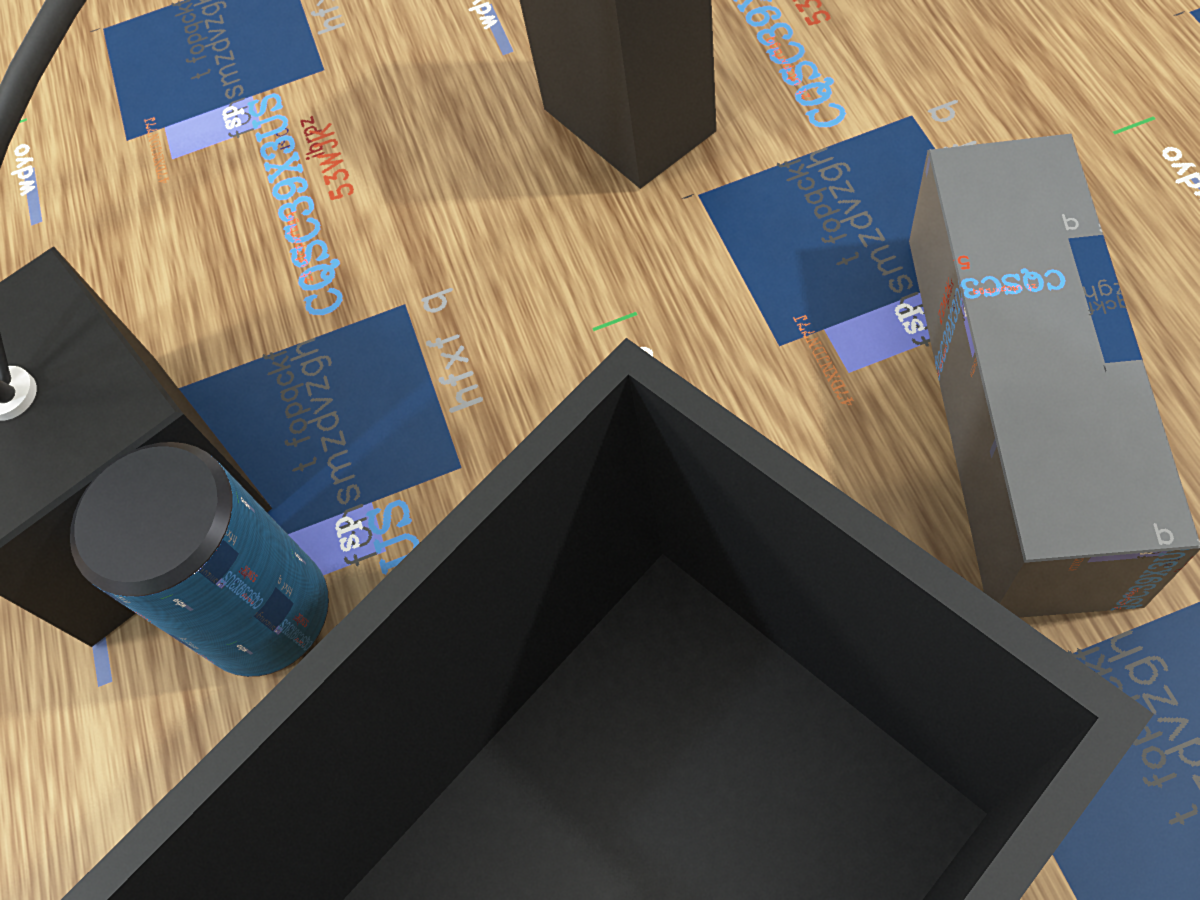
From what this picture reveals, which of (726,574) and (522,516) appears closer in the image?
(522,516)

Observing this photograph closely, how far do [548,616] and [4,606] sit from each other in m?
0.297

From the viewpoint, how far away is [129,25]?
75.1cm

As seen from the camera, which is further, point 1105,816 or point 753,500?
point 1105,816

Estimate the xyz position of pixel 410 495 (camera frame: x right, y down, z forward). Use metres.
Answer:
(-0.096, 0.023, 0.563)

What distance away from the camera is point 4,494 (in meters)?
0.468

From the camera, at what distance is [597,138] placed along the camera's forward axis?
634 millimetres

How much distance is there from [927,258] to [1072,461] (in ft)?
0.482

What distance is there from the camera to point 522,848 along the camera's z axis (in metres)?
0.476

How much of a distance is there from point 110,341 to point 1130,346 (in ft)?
1.459

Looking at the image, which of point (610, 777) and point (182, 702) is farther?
point (182, 702)

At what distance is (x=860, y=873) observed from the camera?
0.456 meters

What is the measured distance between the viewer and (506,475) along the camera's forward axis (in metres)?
0.370

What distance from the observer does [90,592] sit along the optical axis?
0.516 m

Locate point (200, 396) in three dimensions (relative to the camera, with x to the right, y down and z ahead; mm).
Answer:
(-218, -29, 606)

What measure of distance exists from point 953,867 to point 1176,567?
0.495 feet

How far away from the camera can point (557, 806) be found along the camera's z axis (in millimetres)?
482
